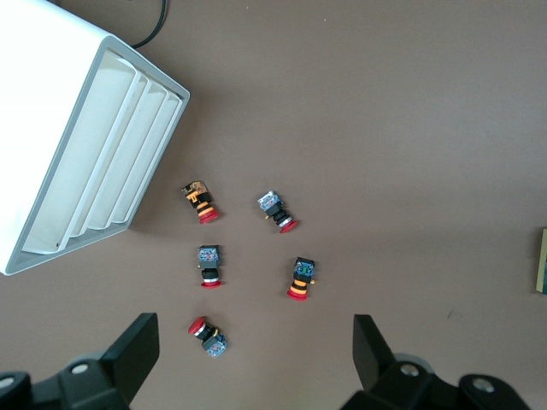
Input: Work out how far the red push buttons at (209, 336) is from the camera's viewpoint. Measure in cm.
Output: 64.9 cm or so.
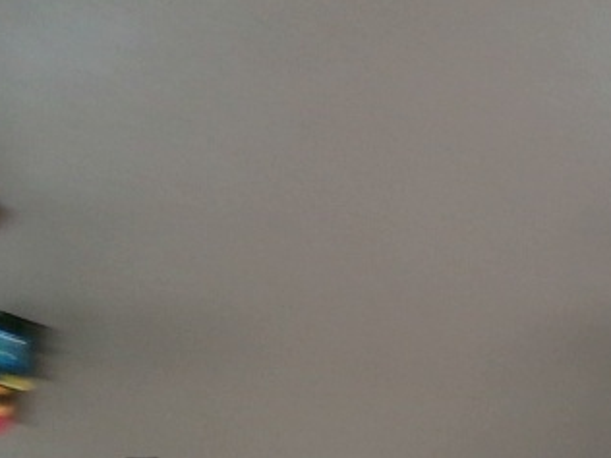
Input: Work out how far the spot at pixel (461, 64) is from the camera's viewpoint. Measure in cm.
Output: 48.5 cm or so.
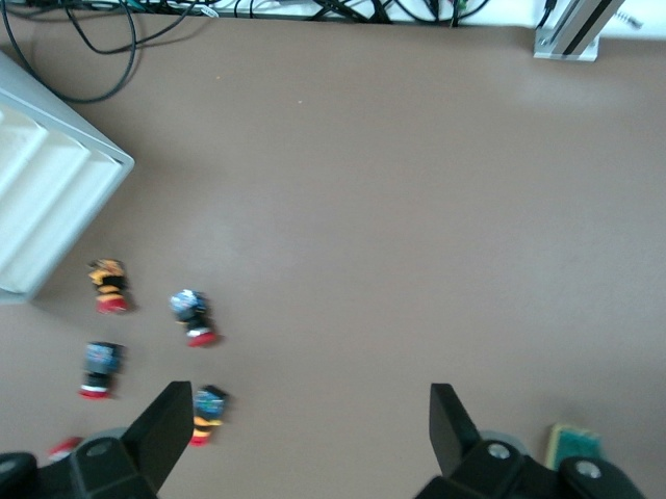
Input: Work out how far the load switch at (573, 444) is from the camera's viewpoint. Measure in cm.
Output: 47.8 cm or so.
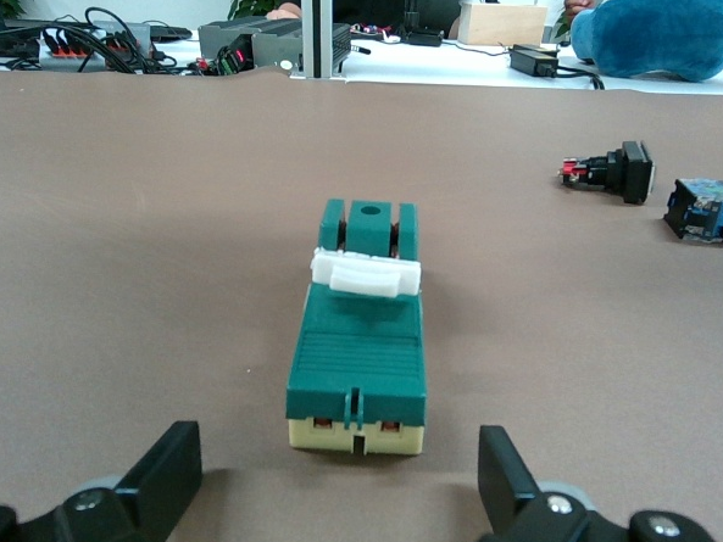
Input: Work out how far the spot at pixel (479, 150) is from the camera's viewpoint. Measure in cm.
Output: 43.3 cm or so.
